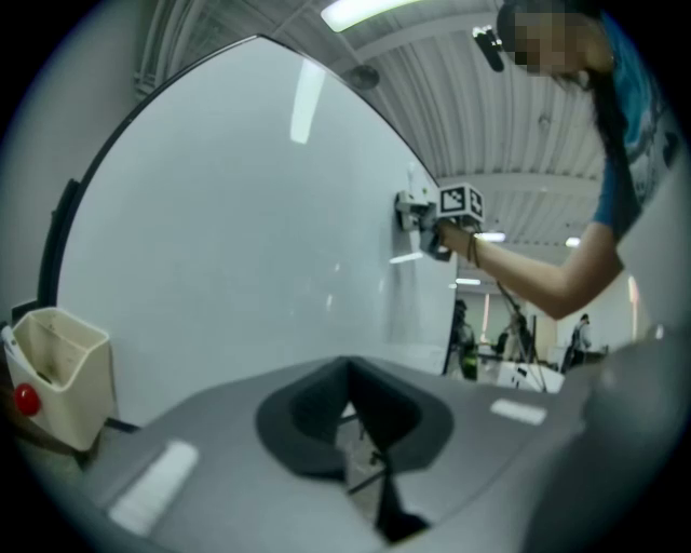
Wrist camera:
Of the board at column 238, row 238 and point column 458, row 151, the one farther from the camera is point column 458, row 151.
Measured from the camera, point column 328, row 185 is 292 mm away.
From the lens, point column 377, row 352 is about 367 mm away.
